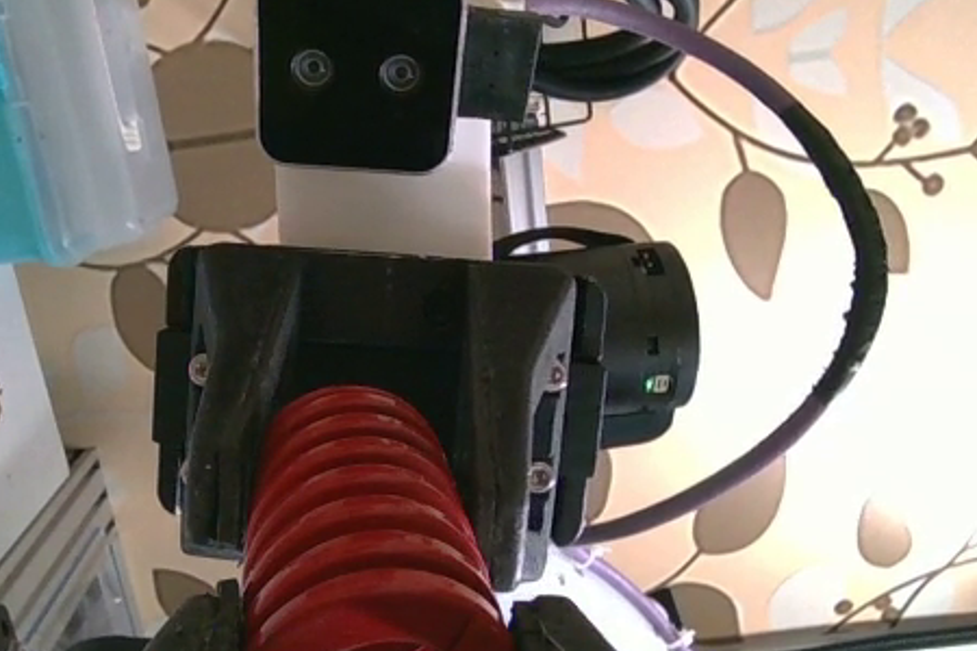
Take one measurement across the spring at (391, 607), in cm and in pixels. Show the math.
Physical size ≈ 2.6 cm
Edges: (246, 607), (498, 607)
Size in pixels = 498 - 246 = 252 px
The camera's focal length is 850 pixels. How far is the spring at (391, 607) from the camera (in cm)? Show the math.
Depth = focal length · physical size / size in pixels = 850 · 2.6 / 252 = 8.8 cm
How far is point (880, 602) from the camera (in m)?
0.81
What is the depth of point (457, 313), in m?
0.16
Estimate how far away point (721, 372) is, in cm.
73.8
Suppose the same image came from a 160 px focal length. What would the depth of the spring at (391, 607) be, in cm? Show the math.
Depth = focal length · physical size / size in pixels = 160 · 2.6 / 252 = 1.7 cm
